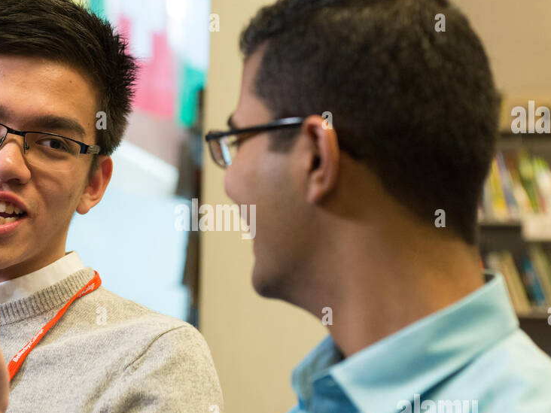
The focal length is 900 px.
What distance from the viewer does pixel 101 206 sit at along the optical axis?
5.67 m

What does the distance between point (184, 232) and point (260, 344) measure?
5.67 feet

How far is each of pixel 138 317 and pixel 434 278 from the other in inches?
27.4

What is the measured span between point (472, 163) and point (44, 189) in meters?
0.74

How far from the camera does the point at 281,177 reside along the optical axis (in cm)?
88

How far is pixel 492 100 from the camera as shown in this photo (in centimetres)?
88

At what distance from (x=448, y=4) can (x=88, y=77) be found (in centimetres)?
75

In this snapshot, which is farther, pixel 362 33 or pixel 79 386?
pixel 79 386

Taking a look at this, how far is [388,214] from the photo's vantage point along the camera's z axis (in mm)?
847

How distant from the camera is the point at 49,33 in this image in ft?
4.71

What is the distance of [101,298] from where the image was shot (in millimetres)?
1445

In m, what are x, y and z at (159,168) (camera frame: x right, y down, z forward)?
(-0.75, -0.24, 5.82)

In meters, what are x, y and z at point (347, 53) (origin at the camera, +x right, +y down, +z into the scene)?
(0.07, -0.14, 0.86)

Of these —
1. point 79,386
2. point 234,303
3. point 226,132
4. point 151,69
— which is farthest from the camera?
point 151,69

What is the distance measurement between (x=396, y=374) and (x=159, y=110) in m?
5.50

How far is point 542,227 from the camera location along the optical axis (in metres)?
4.82

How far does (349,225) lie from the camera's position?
851mm

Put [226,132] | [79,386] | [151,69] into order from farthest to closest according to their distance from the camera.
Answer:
[151,69], [79,386], [226,132]

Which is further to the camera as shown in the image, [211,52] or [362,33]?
[211,52]

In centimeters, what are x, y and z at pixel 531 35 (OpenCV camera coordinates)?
(160, -107, 583)

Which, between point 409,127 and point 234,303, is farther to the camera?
point 234,303

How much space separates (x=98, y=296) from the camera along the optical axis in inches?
57.0

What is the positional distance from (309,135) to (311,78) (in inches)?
2.2
